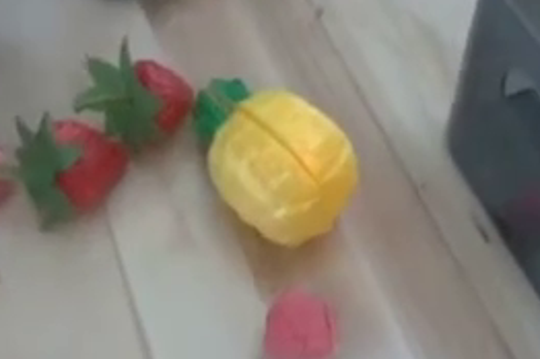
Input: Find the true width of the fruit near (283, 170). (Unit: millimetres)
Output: 46 millimetres
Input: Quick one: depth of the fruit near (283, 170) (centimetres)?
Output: 23 centimetres
